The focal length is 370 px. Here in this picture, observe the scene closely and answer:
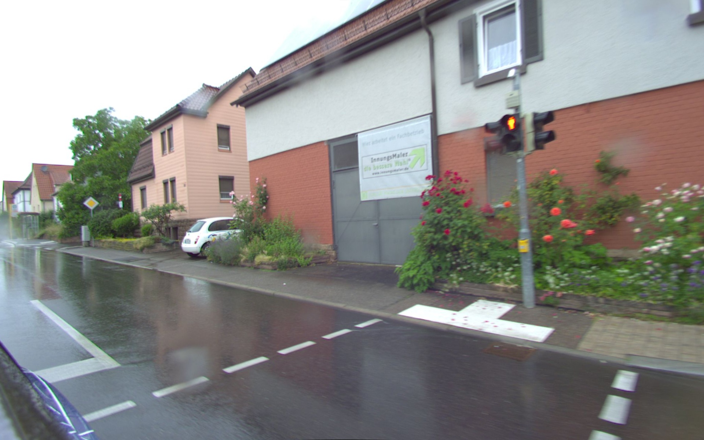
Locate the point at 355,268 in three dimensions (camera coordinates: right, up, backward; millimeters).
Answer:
(255, -1340, -10116)

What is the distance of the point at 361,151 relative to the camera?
34.8 ft

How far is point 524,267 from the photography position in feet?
22.1

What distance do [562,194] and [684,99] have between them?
2370mm

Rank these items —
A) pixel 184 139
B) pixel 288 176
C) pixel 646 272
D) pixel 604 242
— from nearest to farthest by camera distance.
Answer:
pixel 646 272, pixel 604 242, pixel 288 176, pixel 184 139

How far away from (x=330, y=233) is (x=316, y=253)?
78 centimetres

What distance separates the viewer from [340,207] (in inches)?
445

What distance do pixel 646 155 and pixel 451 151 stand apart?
12.0 feet

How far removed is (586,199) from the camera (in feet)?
21.7

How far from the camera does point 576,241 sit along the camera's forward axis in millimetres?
5526

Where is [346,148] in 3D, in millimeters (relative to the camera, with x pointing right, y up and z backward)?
(0, 2358, -12616)

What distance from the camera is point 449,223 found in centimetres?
660

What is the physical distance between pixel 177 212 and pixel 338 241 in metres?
12.0

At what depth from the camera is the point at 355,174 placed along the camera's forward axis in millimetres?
10798

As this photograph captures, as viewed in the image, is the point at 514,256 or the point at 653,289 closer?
the point at 653,289

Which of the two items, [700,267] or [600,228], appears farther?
[600,228]

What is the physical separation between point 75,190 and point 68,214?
2286mm

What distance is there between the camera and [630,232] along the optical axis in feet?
21.4

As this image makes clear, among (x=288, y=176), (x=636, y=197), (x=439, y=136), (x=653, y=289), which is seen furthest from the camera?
(x=288, y=176)

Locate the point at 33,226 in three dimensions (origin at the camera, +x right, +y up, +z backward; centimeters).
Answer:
(-3274, -80, -3820)

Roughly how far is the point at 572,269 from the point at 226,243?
31.7ft

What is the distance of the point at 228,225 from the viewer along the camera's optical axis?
503 inches
